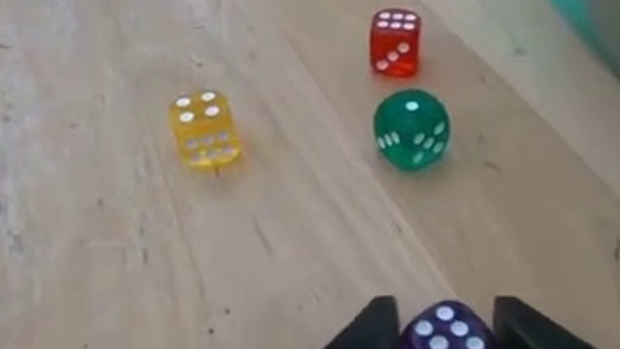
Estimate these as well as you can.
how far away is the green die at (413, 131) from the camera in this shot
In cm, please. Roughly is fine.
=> 14 cm
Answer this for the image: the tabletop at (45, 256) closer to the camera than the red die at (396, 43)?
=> yes
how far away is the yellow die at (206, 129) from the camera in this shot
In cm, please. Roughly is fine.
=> 15 cm
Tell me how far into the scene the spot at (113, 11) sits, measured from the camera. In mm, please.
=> 210 mm
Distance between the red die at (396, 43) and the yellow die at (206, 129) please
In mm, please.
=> 57 mm
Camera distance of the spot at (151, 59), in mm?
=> 188 mm
